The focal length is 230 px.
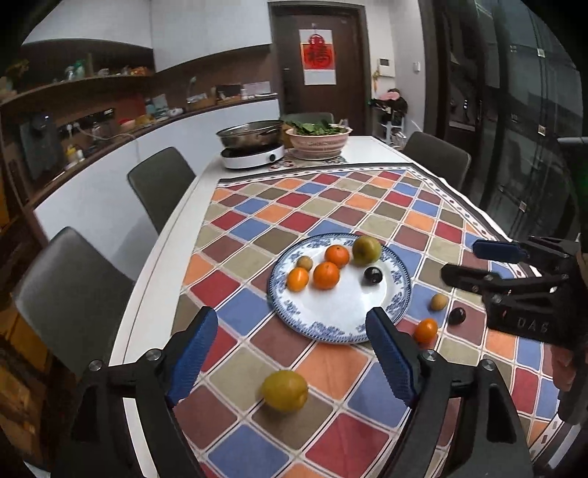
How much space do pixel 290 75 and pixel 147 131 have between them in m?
1.52

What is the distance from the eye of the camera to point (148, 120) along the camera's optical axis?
1412 millimetres

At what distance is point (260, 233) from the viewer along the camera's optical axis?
1.524 ft

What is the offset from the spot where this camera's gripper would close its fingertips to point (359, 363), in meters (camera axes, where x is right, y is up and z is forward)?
(0.083, -0.103, 0.111)

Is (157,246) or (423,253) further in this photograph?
(157,246)

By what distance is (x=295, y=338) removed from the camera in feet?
0.92

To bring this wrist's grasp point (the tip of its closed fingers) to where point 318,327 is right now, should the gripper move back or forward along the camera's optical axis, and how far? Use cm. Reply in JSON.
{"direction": "forward", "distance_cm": 14.5}

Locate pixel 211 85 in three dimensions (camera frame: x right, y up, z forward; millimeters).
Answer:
(-742, 1521, 1594)

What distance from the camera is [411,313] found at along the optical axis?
0.28m

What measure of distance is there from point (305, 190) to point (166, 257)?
0.39 m

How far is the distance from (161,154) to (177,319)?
2.608 feet

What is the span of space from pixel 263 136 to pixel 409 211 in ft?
1.73

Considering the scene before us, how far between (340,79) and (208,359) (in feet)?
8.39

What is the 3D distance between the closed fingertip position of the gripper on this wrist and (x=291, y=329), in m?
0.17

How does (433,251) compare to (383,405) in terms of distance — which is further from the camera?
(433,251)

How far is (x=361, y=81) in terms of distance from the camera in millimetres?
1835

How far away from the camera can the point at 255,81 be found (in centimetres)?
164.0

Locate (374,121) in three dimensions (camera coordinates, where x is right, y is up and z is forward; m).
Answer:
(0.868, 1.346, 1.973)

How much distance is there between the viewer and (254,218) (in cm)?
51.0

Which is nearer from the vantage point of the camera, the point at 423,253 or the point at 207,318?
the point at 207,318

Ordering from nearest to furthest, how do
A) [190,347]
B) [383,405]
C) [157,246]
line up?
[190,347]
[383,405]
[157,246]

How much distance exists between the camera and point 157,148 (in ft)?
4.06

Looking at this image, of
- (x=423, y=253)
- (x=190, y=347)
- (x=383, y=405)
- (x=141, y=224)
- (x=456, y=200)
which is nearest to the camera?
(x=190, y=347)

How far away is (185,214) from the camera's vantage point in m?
0.57

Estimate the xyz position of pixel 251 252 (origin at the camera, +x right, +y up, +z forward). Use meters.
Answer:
(-0.074, -0.004, 0.420)

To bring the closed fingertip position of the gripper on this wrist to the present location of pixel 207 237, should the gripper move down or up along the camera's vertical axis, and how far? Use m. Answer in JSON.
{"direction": "up", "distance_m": 0.063}

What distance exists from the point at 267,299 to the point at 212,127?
6.029ft
